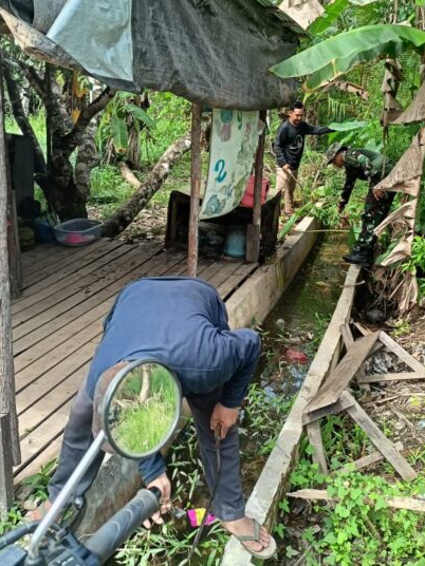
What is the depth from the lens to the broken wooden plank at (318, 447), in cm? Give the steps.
Edges: (312, 421), (322, 474)
Physical size across the line of sight ~ 34.6 cm
Apparent size = sqrt((322 - 312)**2 + (474 - 421)**2) = 54 px
Focal length ~ 540 px
Depth = focal length * physical size / apparent size = 540 * 34.6 / 54 = 346.0 cm
